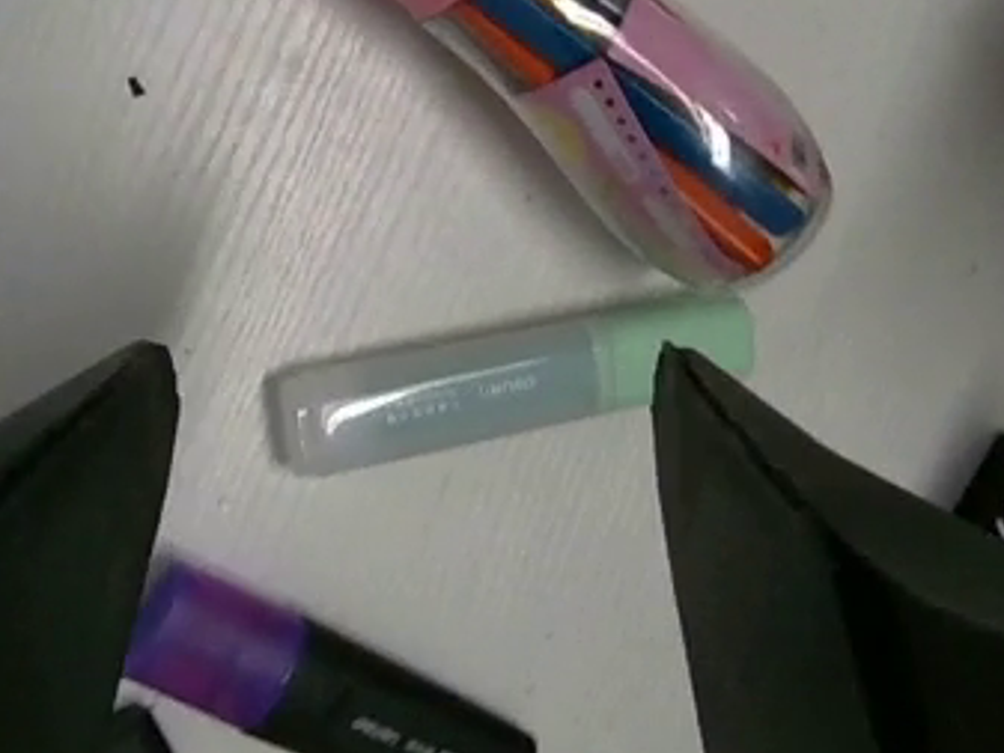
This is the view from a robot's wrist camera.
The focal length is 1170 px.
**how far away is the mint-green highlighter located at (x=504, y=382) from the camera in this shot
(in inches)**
Estimated at 10.4 in.

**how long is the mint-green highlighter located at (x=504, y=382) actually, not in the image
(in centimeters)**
Somewhere around 12.0 cm.

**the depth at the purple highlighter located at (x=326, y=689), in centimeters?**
That's 25.3 cm.

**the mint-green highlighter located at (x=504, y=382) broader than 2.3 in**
no

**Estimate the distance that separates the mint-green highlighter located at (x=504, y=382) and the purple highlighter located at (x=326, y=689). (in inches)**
Straight line: 3.0 in.

